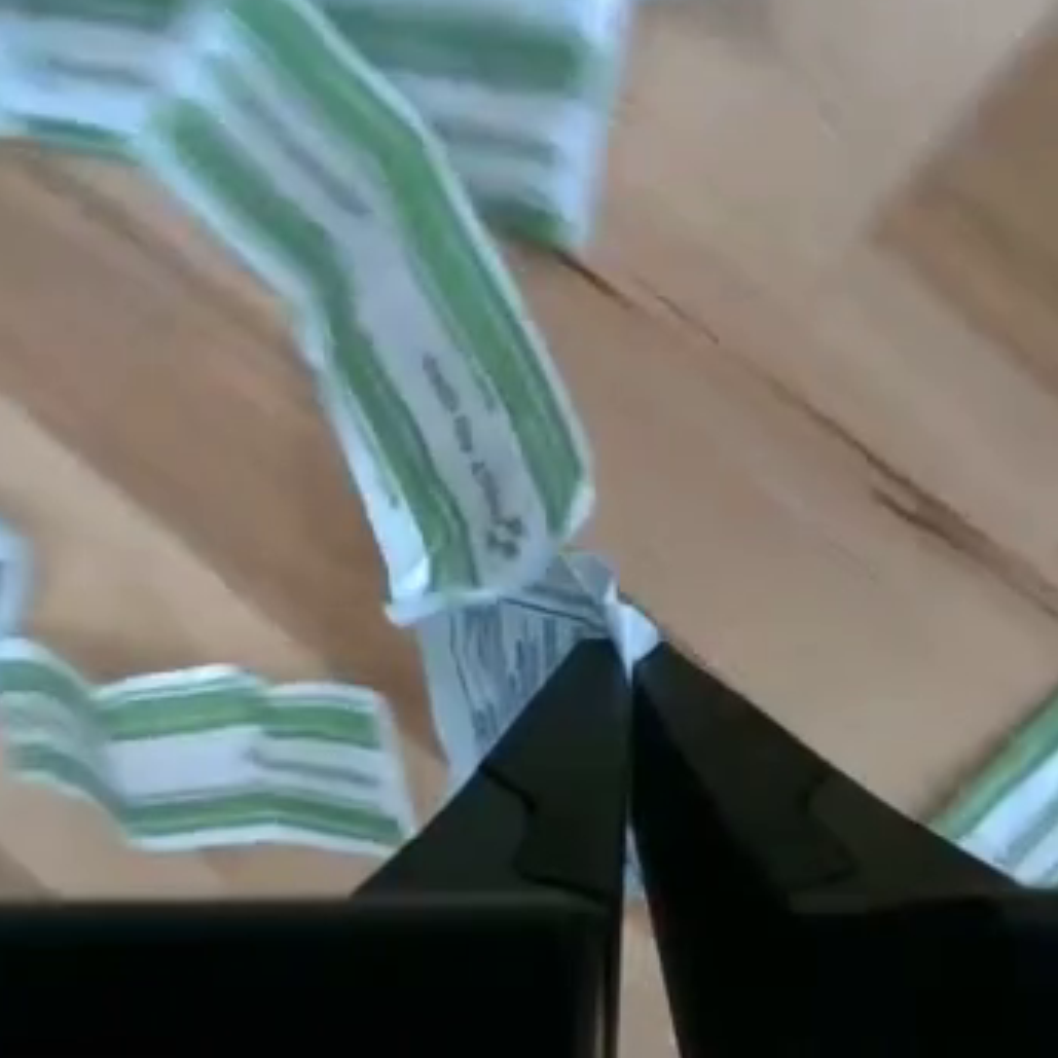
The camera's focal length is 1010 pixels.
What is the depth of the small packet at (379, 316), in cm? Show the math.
True span ≈ 8.1 cm
Edges: (210, 10), (526, 583)
Span in the image = √((526 − 210)² + (583 − 10)²) = 654 px
Depth = focal length × true span ÷ span in the image = 1010 × 8.1 ÷ 654 = 12.5 cm
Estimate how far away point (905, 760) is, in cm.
13.2
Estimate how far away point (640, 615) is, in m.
0.13
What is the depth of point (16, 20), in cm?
13.2
